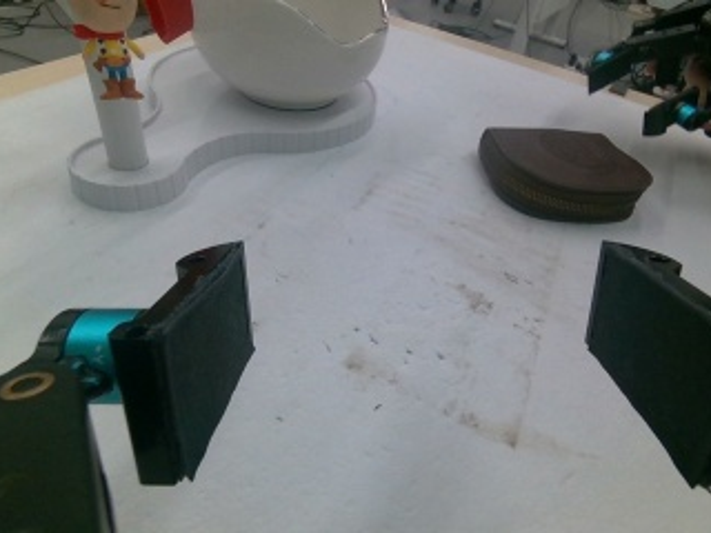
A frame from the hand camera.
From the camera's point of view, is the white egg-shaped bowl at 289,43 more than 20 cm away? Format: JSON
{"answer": true}

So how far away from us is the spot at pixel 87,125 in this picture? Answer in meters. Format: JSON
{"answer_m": 0.316}

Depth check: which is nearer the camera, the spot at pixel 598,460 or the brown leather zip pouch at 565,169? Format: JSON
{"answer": "spot at pixel 598,460"}

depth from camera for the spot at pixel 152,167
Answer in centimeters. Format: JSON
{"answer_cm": 26.7}

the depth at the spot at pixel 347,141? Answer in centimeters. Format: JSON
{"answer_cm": 34.5}

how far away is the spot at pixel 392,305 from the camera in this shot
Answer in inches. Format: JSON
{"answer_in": 9.1}

